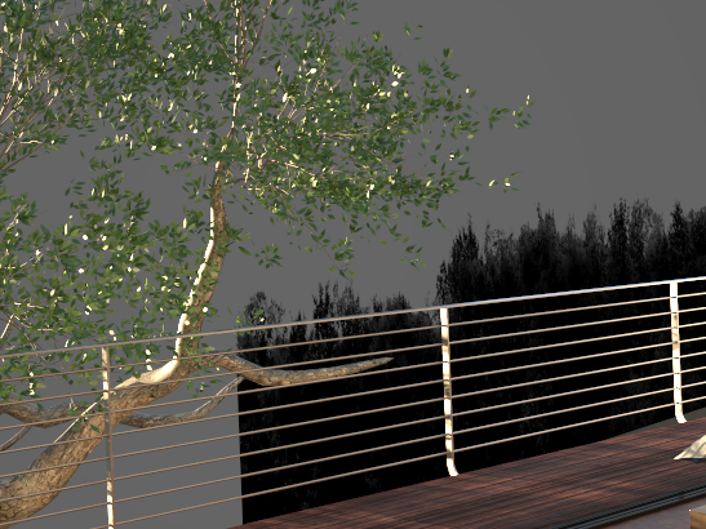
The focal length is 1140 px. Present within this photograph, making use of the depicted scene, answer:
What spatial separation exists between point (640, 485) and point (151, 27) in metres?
5.14

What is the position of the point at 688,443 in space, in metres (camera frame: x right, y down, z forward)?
(1.66, 0.88, 5.65)

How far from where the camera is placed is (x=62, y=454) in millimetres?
11113

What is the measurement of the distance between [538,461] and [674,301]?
1401 millimetres

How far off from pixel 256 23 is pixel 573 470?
4521 millimetres

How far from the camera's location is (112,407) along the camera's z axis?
11198 mm

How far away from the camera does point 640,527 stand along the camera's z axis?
14.1 ft

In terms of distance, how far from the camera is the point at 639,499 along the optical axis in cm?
465

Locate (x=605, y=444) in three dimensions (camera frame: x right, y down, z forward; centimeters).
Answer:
(126, 90, 571)

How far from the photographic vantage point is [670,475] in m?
5.02

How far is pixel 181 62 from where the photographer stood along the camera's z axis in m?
7.91

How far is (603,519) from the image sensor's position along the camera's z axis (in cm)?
438

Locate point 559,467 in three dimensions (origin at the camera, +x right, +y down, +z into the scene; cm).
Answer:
(95, 93, 527)

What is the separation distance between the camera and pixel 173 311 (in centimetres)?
767

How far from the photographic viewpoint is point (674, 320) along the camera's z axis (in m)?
6.23
